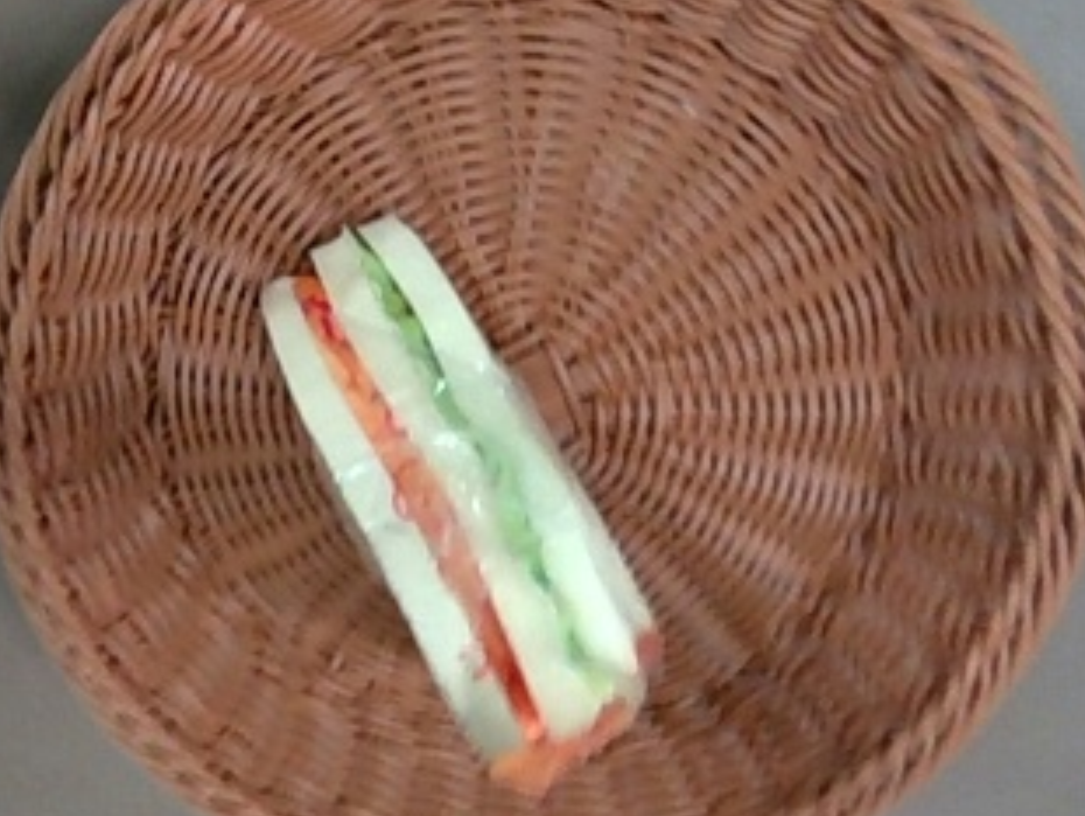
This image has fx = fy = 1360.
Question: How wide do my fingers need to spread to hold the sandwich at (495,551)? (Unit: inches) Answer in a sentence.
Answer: The real-world width of the sandwich at (495,551) is close to 2.0 in.

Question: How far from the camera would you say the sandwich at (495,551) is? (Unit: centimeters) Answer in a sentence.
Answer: The distance between the lens and the sandwich at (495,551) is 31.5 cm.

